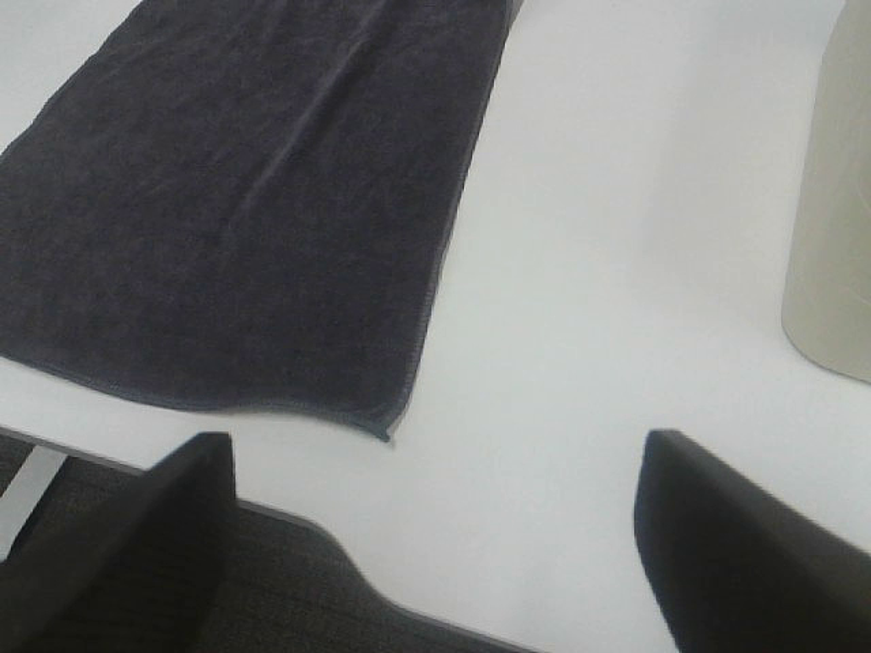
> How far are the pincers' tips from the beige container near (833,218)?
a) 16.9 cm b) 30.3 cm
b) 30.3 cm
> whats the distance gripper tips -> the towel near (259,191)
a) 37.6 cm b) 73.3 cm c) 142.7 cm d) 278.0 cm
a) 37.6 cm
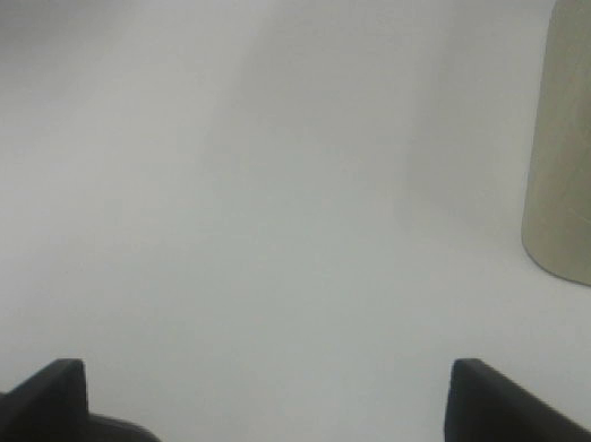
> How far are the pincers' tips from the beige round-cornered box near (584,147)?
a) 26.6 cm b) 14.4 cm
a) 26.6 cm
